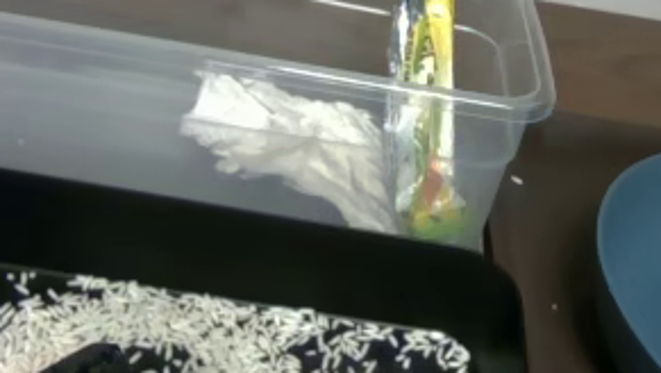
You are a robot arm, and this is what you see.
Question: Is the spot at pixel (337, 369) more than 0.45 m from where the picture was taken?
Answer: No

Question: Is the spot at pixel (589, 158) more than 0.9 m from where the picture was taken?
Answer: No

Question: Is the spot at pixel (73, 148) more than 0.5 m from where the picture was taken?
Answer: No

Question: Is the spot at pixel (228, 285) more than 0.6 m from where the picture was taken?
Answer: No

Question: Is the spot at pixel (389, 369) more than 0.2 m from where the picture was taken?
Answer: Yes

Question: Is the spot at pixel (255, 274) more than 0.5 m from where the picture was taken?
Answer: No

